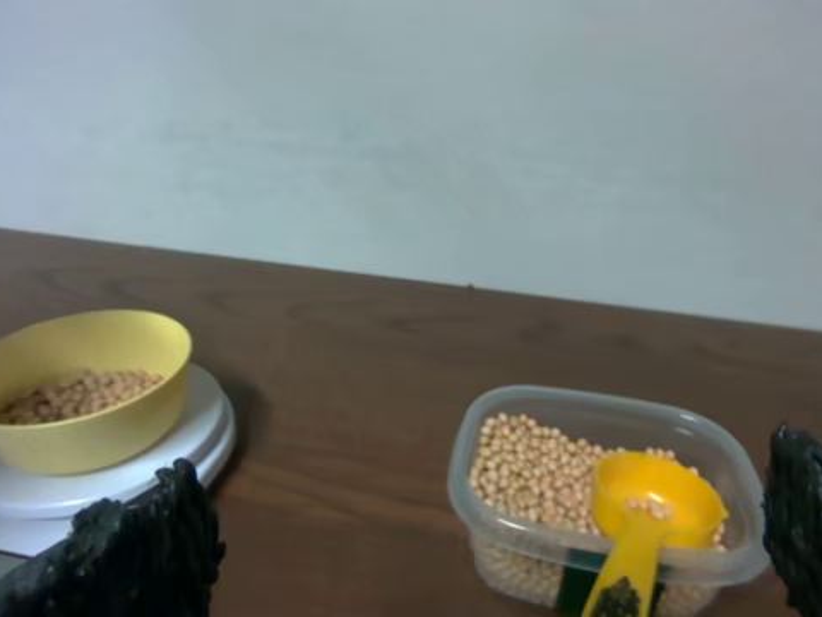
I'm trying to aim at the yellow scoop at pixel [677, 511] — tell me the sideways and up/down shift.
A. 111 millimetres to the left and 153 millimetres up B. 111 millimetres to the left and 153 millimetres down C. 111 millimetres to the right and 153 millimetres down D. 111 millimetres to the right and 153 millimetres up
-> C.
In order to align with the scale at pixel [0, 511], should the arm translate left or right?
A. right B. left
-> B.
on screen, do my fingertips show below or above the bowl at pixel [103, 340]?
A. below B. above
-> A.
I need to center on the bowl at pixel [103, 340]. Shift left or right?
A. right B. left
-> B.
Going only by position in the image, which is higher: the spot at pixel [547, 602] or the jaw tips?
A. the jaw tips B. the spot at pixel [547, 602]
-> A.
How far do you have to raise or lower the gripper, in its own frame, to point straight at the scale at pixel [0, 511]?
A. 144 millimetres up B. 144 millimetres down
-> B.
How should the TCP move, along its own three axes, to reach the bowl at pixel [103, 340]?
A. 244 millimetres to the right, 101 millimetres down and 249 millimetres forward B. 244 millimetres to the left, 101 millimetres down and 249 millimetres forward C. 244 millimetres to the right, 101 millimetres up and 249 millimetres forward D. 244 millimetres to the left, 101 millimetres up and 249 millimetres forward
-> B.
